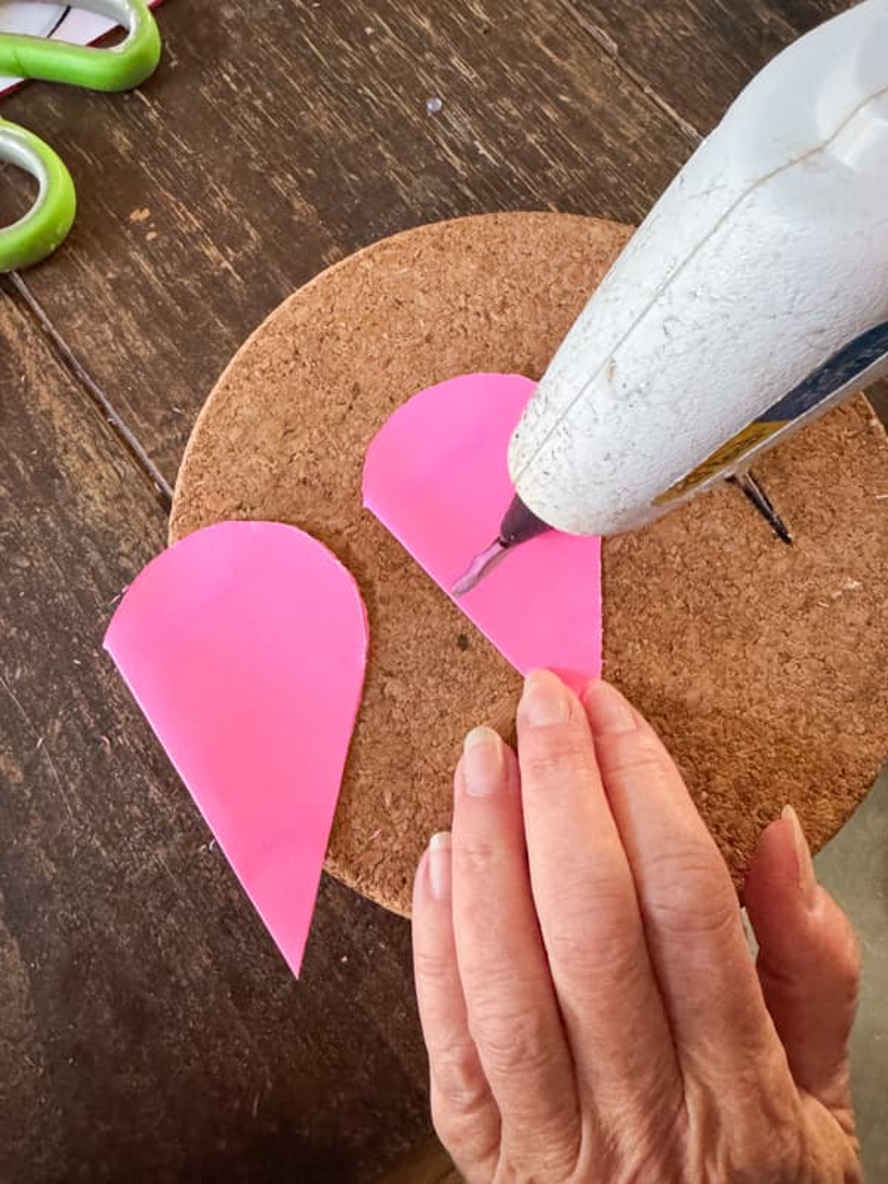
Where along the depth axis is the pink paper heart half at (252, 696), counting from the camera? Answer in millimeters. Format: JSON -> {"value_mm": 305}
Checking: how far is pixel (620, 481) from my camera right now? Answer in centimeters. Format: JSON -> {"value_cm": 24.6}
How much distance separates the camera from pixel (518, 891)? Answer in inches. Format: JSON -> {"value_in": 10.6}
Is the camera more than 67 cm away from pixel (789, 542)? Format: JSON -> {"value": false}
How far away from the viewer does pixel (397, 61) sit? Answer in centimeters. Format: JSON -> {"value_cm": 37.8}
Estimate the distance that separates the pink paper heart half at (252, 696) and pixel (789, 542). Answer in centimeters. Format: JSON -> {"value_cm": 12.2}
